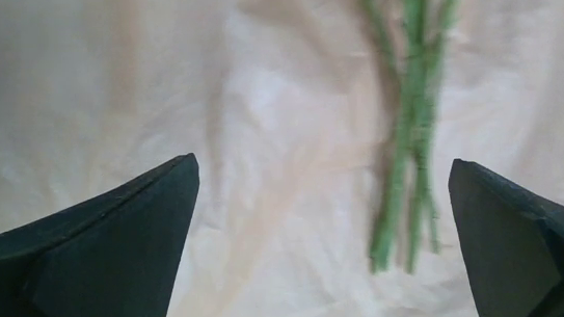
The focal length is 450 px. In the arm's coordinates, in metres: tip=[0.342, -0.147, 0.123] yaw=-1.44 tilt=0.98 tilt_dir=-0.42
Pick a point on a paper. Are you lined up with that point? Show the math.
Paper: at (161, 42)
Spot straight below the gripper: (211, 139)
Error right in the image ~ -0.025 m
Error up in the image ~ 0.047 m
Image right, in the arm's axes = (cos(yaw), sin(yaw)) = (cos(-1.44), sin(-1.44)) = (0.130, -0.991)
Image up, in the arm's axes = (-sin(yaw), cos(yaw)) = (0.991, 0.130)
Move = error right * image right + error up * image up = -0.025 * (0.130, -0.991) + 0.047 * (0.991, 0.130) = (0.043, 0.031) m
New position = tip + move = (0.342, -0.147) + (0.043, 0.031) = (0.385, -0.116) m
Length of the move = sqrt(0.043**2 + 0.031**2) = 0.053 m
Lined up (within 0.02 m)? 0.053 >= 0.02, so no
